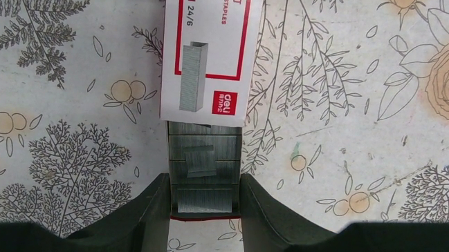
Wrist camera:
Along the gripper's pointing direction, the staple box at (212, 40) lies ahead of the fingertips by 0.02 m.
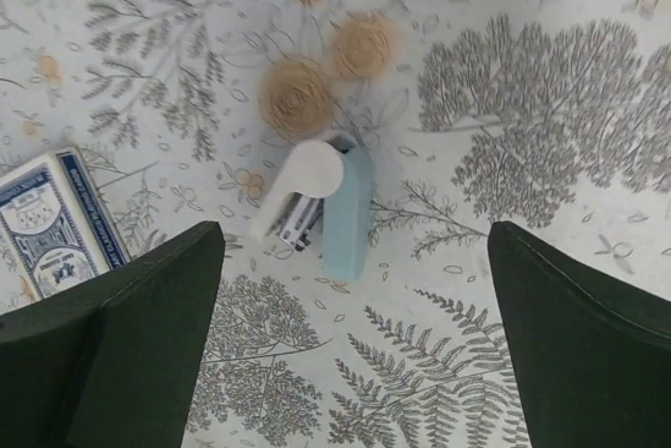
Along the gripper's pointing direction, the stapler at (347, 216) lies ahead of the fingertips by 0.05 m.
